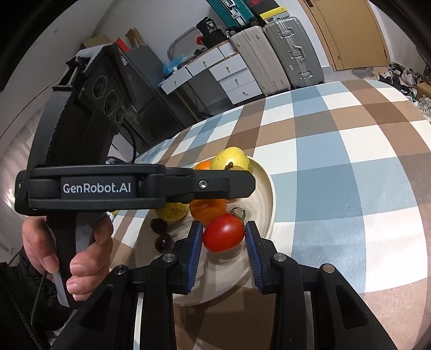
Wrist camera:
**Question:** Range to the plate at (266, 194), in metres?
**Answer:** 0.159 m

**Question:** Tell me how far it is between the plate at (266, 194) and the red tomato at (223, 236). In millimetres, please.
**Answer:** 67 mm

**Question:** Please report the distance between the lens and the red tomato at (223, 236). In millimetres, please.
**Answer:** 116 mm

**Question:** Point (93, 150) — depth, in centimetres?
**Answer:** 9.1 cm

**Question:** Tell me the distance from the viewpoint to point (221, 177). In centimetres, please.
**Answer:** 10.5 cm

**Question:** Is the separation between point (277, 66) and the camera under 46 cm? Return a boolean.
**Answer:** false

